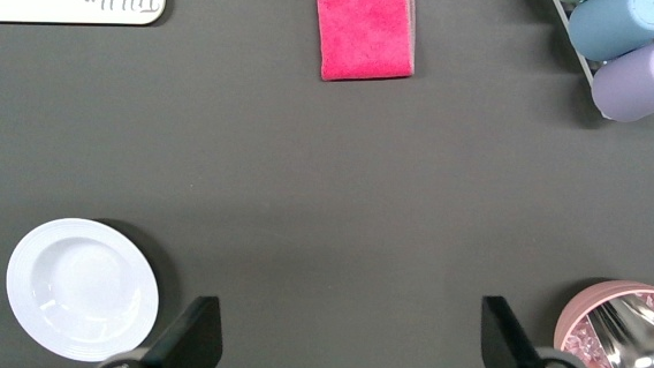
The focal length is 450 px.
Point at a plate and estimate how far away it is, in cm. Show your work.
Location: (83, 291)
Edge pixels: (27, 234), (137, 345)
Span in pixels = sqrt((137 - 27)^2 + (345 - 234)^2) = 156 px
Physical span ≈ 22.3 cm
Depth = focal length * physical span / span in pixels = 450 * 22.3 / 156 = 64.3 cm
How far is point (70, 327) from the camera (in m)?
0.662
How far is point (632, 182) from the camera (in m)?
0.610
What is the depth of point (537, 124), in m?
0.601
